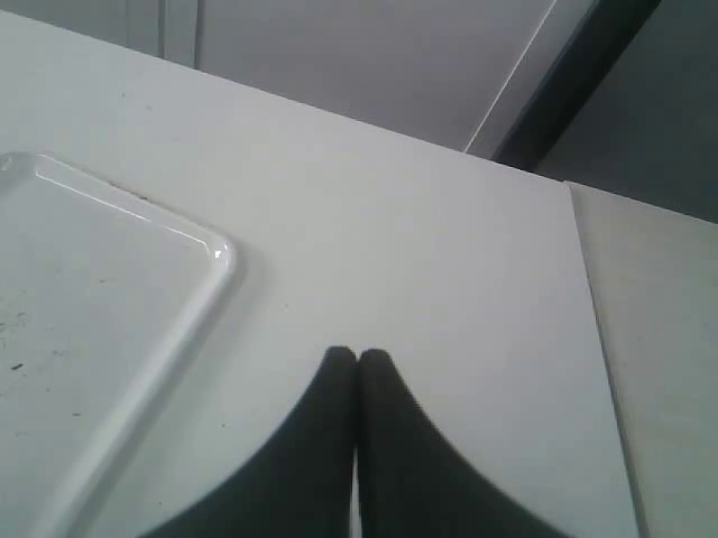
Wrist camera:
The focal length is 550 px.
What is the depth value of point (92,511)?
A) 0.148m
B) 0.295m
C) 0.074m
B
Quick one: depth of point (473,46)?
A) 0.873m
B) 0.148m
C) 0.267m
D) 0.483m
A
What is the distance between the camera and point (259,111)?
A) 1.147m
B) 0.531m
B
